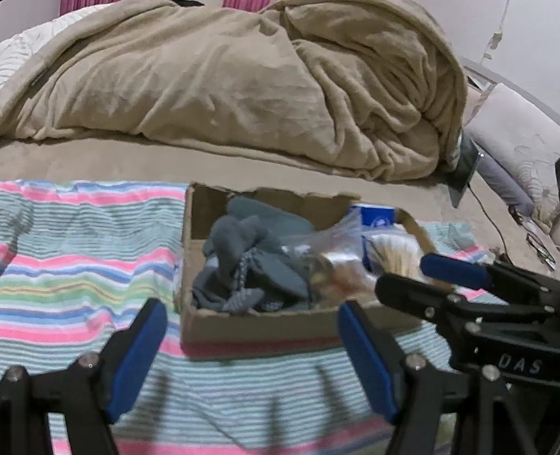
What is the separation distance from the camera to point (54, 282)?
0.19 m

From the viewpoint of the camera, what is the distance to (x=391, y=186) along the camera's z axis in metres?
0.59

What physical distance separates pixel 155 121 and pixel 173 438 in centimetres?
42.1

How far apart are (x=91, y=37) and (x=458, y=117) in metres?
0.82

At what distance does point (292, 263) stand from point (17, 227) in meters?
0.29

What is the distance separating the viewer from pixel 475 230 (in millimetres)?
609

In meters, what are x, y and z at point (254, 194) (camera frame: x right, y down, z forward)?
(-0.023, -0.031, 0.259)

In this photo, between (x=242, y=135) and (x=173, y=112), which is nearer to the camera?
(x=173, y=112)

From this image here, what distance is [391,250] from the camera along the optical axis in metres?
0.26

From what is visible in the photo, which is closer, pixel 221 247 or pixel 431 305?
pixel 431 305

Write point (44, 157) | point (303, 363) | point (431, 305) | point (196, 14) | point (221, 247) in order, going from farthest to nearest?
point (196, 14), point (44, 157), point (303, 363), point (221, 247), point (431, 305)

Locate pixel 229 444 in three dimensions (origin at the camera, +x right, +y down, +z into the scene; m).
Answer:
(-0.033, 0.163, 0.164)

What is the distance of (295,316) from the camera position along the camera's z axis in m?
0.18

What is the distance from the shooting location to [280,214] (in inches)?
10.66

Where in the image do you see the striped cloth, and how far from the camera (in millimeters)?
(35, 275), 190 millimeters

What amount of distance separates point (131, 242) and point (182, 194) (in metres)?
0.08

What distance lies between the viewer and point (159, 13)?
473 mm

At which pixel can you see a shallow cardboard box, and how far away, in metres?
(261, 333), 0.196 metres

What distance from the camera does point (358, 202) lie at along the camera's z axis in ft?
0.96
